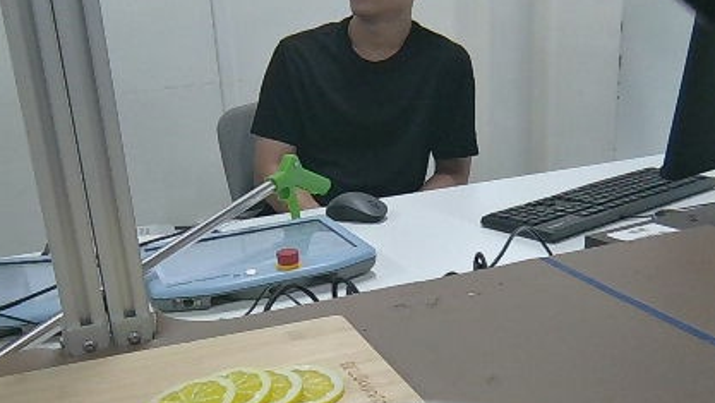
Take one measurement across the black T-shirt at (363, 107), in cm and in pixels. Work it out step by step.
Real span: about 48.0 cm
Edges: (256, 116), (473, 98)
Span in pixels = sqrt((473 - 256)^2 + (116 - 98)^2) = 218 px
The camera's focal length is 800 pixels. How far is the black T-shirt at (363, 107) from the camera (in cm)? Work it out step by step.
Distance from the camera = focal length * real span / span in pixels = 800 * 48.0 / 218 = 176.1 cm
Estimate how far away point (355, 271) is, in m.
1.037
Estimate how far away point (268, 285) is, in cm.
98.3
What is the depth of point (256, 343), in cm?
57.1
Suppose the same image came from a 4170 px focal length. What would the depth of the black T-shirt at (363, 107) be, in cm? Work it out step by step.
Distance from the camera = focal length * real span / span in pixels = 4170 * 48.0 / 218 = 918.2 cm
